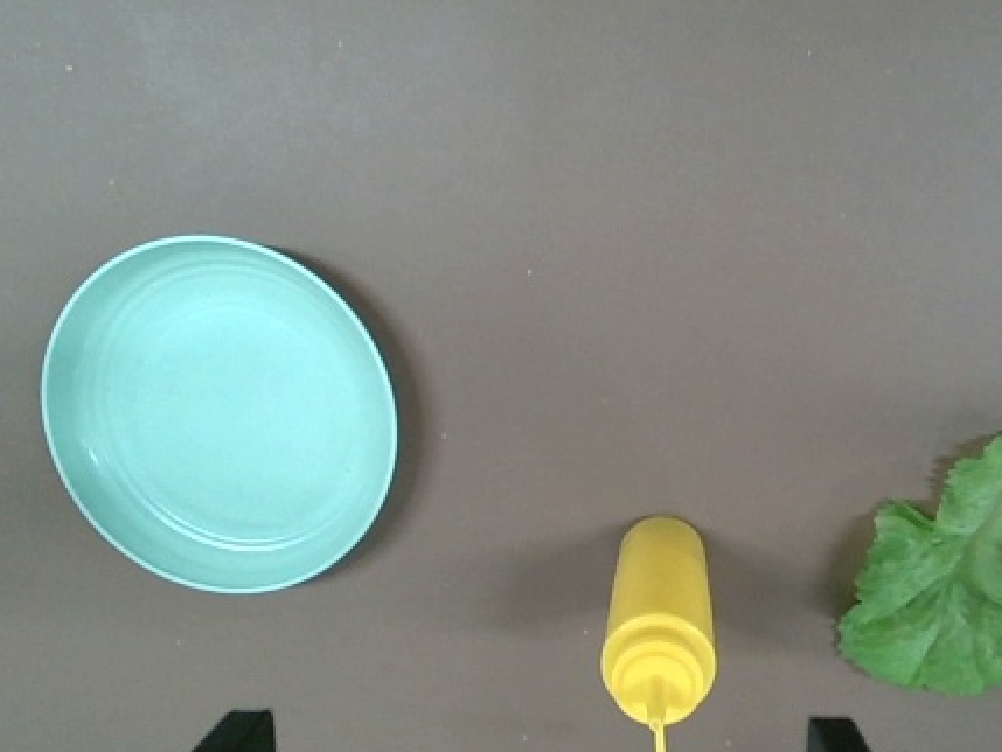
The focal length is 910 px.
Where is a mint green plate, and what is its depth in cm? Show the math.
Location: (216, 391)
Edge pixels: (219, 237), (219, 592)
Size in the image = 592 - 237 = 355 px
Actual size: about 19.7 cm
Depth = focal length * actual size / size in the image = 910 * 19.7 / 355 = 50.5 cm
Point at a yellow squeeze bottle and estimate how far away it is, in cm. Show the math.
Location: (657, 648)
Edge pixels: (602, 666), (710, 683)
Size in the image = sqrt((710 - 602)^2 + (683 - 666)^2) = 109 px
Actual size: about 4.0 cm
Depth = focal length * actual size / size in the image = 910 * 4.0 / 109 = 33.4 cm
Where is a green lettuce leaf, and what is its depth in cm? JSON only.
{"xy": [958, 601], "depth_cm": 48.9}
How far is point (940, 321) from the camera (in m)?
0.468
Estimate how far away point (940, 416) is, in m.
0.479
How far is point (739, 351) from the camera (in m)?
0.480
